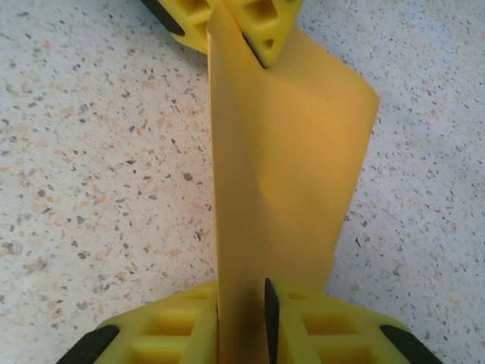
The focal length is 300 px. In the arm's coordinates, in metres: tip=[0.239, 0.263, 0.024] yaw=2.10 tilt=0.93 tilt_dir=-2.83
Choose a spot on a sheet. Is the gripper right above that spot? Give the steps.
Sheet: at (288, 151)
Spot straight below the gripper: (247, 294)
Error right in the image ≈ 0.022 m
Error up in the image ≈ 0.062 m
Image right, in the arm's axes = (cos(yaw), sin(yaw)) = (cos(2.10), sin(2.10)) = (-0.505, 0.863)
Image up, in the arm's axes = (-sin(yaw), cos(yaw)) = (-0.863, -0.505)
Move = error right * image right + error up * image up = 0.022 * (-0.505, 0.863) + 0.062 * (-0.863, -0.505) = (-0.065, -0.012) m
Goal = tip + move = (0.239, 0.263) + (-0.065, -0.012) = (0.174, 0.251) m
Length of the move = sqrt((-0.065)^2 + (-0.012)^2) = 0.066 m
Lined up (within 0.02 m)? 0.066 >= 0.02, so no
